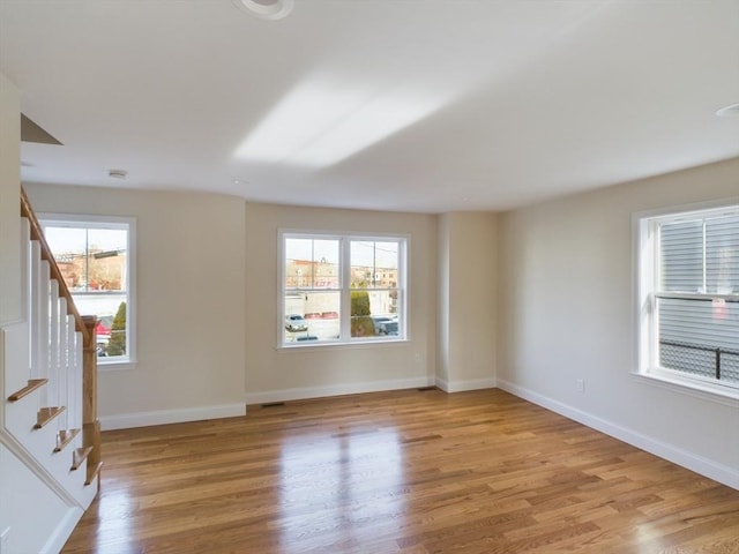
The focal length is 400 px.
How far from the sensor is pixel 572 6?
1.28m

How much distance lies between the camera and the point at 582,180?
3.55 metres

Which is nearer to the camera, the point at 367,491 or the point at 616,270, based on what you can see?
the point at 367,491

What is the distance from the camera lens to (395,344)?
17.6 feet

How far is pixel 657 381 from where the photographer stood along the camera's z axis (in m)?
3.41

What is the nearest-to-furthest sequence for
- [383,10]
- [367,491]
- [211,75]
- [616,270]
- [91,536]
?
[383,10] < [211,75] < [91,536] < [367,491] < [616,270]

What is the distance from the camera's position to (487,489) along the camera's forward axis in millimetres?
2855

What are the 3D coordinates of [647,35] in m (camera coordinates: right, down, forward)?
(0.98, -0.86, 1.43)

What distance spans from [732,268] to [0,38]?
4414 mm

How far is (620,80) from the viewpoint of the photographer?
5.74 ft

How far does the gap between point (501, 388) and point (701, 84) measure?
14.1ft

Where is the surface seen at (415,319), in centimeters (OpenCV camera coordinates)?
(62, 57, 549)

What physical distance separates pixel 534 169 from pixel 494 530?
8.36ft

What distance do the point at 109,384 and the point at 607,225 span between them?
509 cm

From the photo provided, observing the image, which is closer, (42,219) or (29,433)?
(29,433)

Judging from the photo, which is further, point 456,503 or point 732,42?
point 456,503

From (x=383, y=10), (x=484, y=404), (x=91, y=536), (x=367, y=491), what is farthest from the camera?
(x=484, y=404)

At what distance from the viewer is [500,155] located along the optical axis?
284 cm

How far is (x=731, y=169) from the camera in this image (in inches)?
114

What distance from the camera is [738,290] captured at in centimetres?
297

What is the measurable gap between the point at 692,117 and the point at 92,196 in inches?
187

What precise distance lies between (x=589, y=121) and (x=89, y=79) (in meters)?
2.47

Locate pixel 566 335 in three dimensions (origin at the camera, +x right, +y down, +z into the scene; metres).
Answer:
(2.13, 0.63, 4.38)
